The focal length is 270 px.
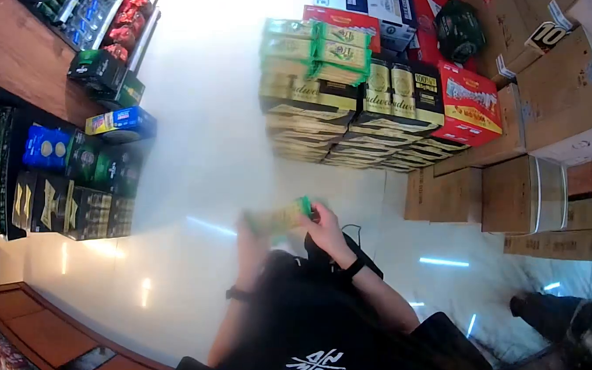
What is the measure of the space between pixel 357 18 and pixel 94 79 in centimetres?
133.2

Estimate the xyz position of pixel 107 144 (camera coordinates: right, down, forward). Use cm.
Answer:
(-104.9, -21.3, 122.9)

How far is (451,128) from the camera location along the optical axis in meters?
0.756

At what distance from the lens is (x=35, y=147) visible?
0.726 meters

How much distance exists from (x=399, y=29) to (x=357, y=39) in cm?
40.1

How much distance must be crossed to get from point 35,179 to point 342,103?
4.045 feet

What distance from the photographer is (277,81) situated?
2.265 ft

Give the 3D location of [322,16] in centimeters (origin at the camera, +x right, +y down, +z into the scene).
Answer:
(10.9, -56.2, 78.4)

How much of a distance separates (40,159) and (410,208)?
6.306 ft

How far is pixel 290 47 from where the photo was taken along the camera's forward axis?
0.598 metres

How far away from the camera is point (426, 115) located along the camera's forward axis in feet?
2.343

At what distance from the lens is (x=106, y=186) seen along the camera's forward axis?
1.211m

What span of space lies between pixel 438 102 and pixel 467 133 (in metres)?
0.169

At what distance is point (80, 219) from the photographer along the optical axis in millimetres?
961

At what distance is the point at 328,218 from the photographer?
555mm

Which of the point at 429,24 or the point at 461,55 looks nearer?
the point at 461,55

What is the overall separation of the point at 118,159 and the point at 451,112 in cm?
157.1

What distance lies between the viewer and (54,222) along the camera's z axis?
2.734 feet

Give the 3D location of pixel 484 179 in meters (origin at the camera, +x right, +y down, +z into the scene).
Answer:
(0.764, -0.003, 0.893)
